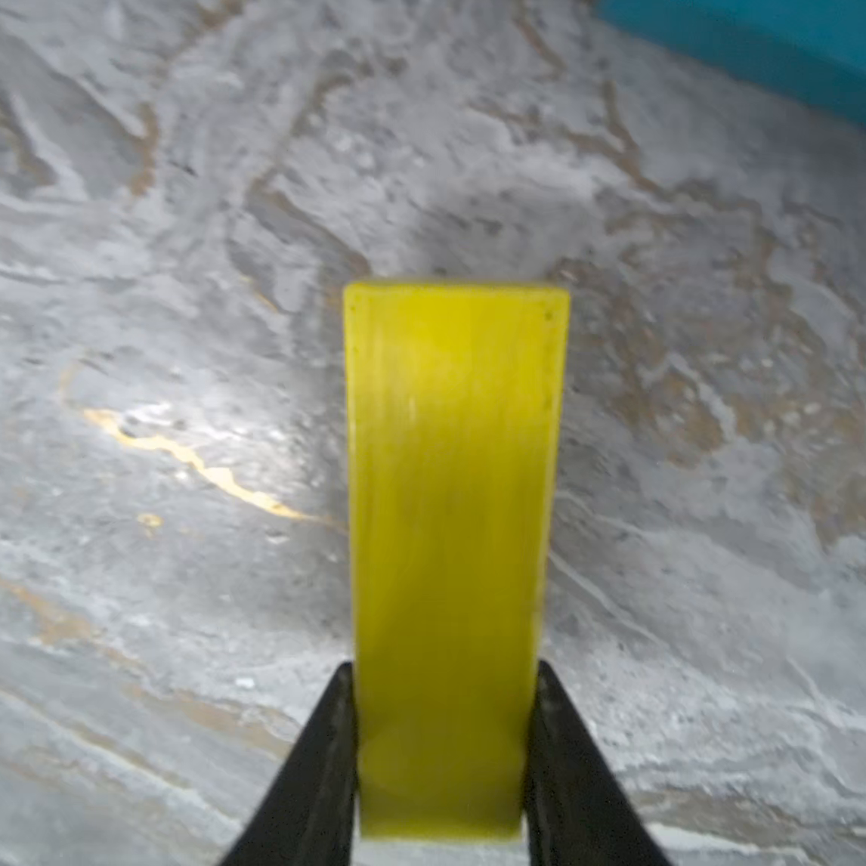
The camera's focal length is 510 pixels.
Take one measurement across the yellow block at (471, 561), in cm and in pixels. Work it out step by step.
Real span ~ 2.9 cm
Opposite edges: (352, 558), (544, 563)
Apparent span = sqrt((544 - 352)**2 + (563 - 558)**2) = 192 px
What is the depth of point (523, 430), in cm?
7.1
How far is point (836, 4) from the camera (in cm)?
7.4
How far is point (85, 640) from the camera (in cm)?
11.2
